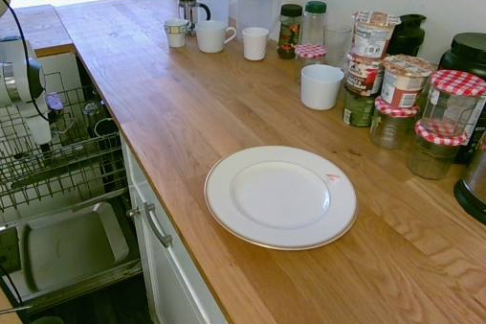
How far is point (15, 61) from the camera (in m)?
0.829
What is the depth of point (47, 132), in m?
0.934
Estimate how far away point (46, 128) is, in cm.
92.9
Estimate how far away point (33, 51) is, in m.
0.901
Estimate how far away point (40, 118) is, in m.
0.920
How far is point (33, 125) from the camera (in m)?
0.911
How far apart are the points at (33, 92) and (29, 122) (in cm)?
10.9
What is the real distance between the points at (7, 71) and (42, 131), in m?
0.179
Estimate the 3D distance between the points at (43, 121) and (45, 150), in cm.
16.0
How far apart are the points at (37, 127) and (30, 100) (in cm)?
9.6
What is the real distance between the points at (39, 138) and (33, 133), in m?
0.019
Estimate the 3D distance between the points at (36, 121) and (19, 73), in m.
0.146
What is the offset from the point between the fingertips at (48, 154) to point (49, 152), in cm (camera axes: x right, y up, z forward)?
0.8, 0.6, -1.1
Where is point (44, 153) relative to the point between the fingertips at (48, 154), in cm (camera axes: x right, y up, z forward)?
-0.3, 0.4, -1.8
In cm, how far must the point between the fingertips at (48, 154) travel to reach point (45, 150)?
2.6
